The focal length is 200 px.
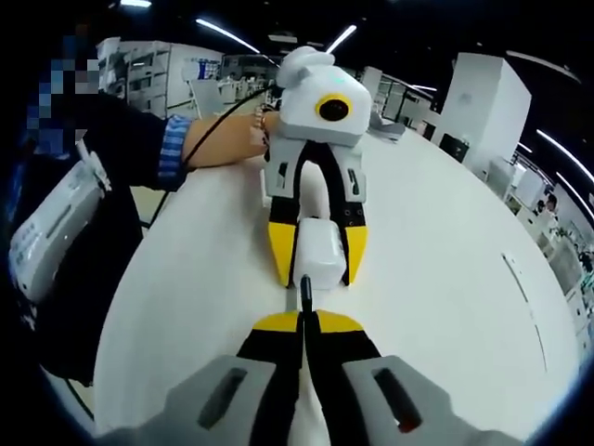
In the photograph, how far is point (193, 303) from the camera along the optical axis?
0.122 m

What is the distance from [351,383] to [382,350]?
0.096m

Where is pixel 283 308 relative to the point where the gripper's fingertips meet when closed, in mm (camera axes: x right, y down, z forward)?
(-29, 6, 10)

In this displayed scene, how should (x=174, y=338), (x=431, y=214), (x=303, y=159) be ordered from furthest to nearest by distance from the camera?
(x=431, y=214) → (x=303, y=159) → (x=174, y=338)

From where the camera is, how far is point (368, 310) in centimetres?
14.6

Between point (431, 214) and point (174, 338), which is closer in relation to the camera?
point (174, 338)

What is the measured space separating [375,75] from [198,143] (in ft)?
22.429

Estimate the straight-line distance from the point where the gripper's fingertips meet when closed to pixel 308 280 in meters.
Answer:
0.021

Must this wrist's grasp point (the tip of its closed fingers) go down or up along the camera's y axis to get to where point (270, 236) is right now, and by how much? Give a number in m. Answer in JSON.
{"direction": "up", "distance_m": 0.047}

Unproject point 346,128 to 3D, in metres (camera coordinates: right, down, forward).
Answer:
(0.033, -0.081, 0.147)

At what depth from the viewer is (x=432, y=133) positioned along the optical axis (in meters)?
2.631

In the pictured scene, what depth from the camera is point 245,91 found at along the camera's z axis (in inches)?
178.35

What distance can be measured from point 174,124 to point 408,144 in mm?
910

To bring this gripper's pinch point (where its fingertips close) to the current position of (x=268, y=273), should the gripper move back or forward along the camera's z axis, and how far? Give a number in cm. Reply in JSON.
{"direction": "forward", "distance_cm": 3.0}

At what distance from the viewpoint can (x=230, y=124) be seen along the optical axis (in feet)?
0.801

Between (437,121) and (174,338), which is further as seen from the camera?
(437,121)

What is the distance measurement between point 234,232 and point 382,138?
720 mm

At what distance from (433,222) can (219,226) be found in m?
0.313

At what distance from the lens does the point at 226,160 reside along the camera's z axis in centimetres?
27.3

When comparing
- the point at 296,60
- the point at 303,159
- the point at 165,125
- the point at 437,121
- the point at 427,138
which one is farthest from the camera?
the point at 427,138

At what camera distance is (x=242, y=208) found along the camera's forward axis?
21.4cm

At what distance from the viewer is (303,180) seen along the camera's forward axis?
0.289m

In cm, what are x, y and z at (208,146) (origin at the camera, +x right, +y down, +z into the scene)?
(-14.7, -11.8, 24.7)

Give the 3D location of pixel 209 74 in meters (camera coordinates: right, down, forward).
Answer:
(-2.908, -4.471, 3.943)

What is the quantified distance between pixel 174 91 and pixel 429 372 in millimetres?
5783

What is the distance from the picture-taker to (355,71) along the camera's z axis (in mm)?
4613

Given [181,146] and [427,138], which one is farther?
[427,138]
